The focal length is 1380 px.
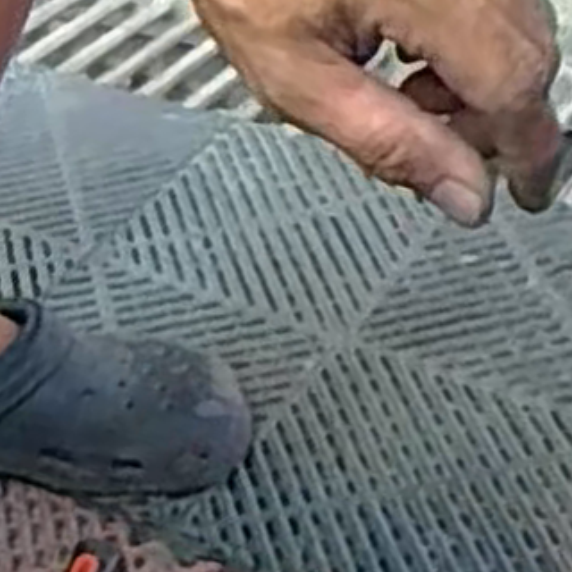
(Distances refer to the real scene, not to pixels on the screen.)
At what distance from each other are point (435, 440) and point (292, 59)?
0.46 m

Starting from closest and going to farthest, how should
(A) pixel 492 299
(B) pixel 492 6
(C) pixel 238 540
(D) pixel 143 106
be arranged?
(B) pixel 492 6 → (C) pixel 238 540 → (A) pixel 492 299 → (D) pixel 143 106

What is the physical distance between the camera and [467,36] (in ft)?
1.21

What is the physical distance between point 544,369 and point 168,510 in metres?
0.25

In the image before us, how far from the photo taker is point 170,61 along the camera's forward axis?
1.34m

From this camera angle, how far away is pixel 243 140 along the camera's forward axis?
42.25 inches

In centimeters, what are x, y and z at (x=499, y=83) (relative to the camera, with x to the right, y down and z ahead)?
(5.7, -5.4, 37.5)

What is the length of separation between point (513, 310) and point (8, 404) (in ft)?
1.10

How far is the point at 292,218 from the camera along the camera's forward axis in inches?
39.22

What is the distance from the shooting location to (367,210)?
99.8 cm

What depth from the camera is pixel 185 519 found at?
2.506ft

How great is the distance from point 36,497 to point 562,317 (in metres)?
0.35

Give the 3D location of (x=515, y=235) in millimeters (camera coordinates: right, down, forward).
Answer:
(156, -35, 954)

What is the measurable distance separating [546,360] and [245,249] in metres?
0.23

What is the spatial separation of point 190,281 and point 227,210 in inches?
3.29

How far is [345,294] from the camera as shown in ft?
3.04

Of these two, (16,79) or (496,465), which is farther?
(16,79)

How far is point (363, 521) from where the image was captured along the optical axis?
77.0 centimetres

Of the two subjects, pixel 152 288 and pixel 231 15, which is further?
pixel 152 288

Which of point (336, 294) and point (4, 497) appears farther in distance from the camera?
point (336, 294)

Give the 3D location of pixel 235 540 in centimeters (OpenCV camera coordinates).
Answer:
(-2.8, 13.8, 75.1)

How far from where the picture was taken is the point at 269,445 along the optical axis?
81.5 centimetres

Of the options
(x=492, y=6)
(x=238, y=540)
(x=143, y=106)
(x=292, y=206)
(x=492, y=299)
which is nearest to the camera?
(x=492, y=6)
